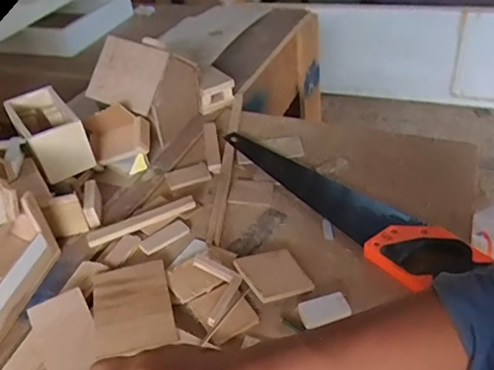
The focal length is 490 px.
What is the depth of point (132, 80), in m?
0.920
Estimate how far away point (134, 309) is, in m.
0.649
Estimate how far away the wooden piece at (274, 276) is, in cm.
67.1
